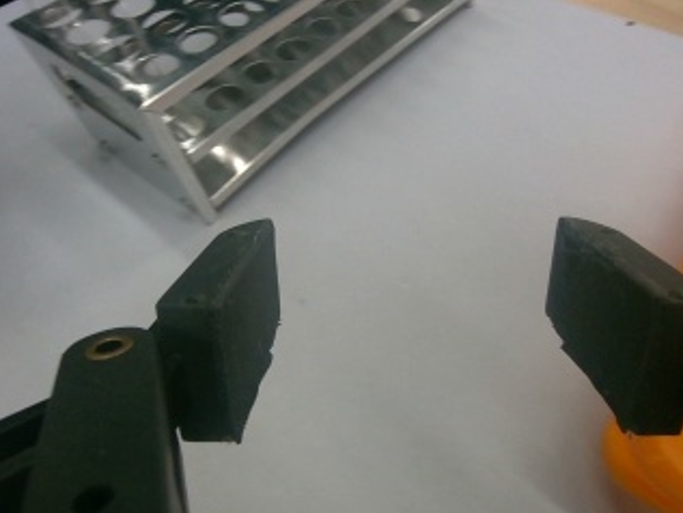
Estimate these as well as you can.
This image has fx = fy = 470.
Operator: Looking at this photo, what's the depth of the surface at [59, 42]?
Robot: About 21.0 centimetres
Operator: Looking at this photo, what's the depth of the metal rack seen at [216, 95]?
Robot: About 21.9 centimetres
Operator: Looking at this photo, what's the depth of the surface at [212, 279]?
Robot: About 7.9 centimetres
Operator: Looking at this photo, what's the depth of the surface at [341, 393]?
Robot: About 18.4 centimetres
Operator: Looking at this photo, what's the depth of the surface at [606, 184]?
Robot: About 22.4 centimetres
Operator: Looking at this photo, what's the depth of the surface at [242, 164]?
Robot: About 23.9 centimetres
